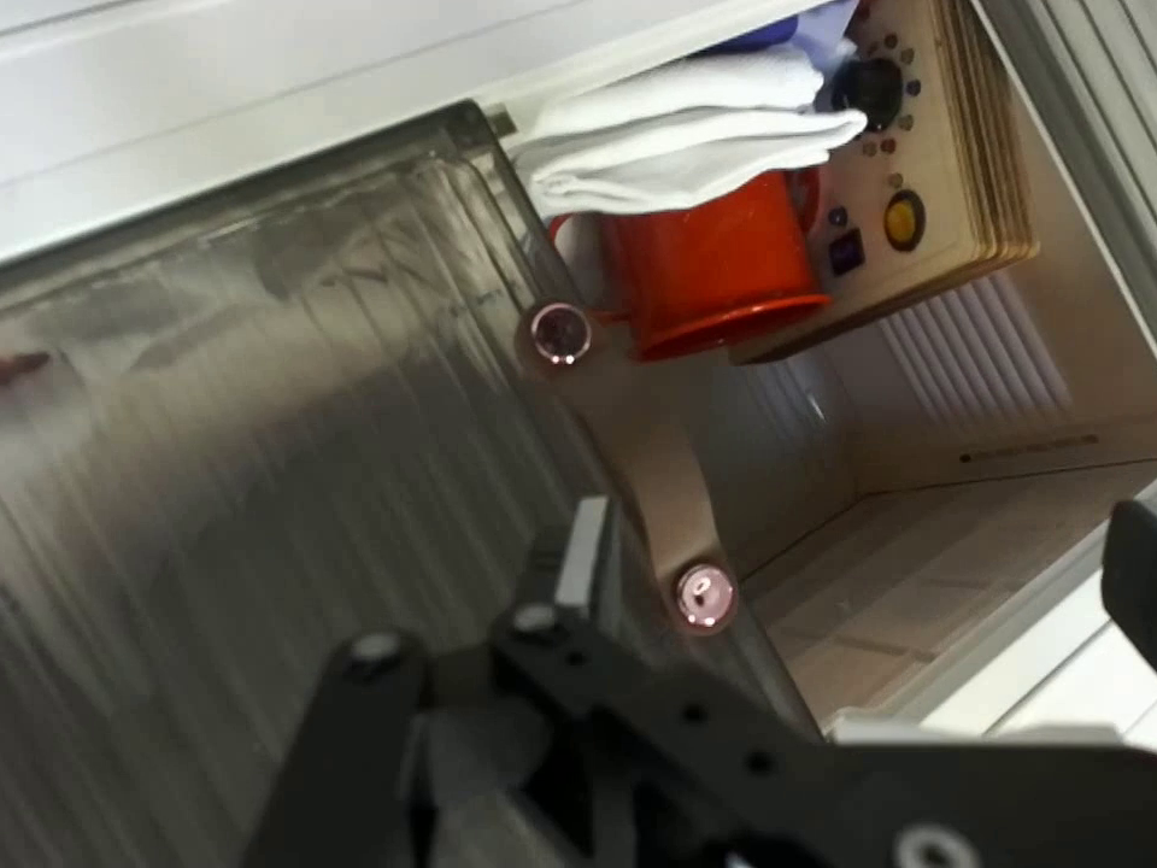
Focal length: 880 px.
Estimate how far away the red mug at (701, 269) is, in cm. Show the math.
Actual size ≈ 7.9 cm
Edge pixels: (618, 292), (804, 243)
Size in pixels = √((804 - 618)² + (292 - 243)²) = 192 px
Distance = focal length · actual size / size in pixels = 880 · 7.9 / 192 = 36.2 cm
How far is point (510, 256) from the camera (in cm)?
23.3
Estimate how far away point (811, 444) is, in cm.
56.7
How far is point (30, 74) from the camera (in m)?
0.202
